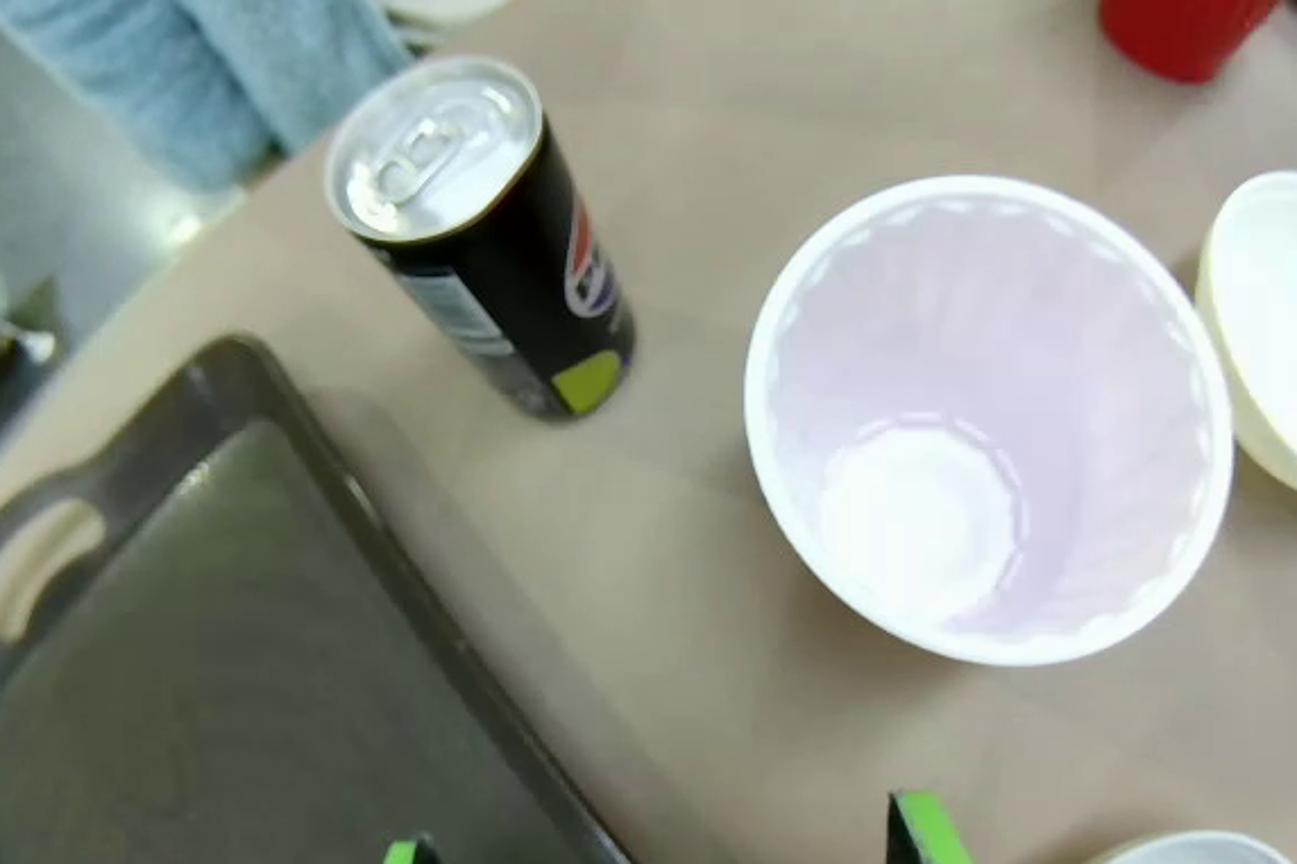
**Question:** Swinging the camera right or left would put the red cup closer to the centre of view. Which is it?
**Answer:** Right

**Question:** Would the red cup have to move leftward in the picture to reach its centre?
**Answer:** Yes

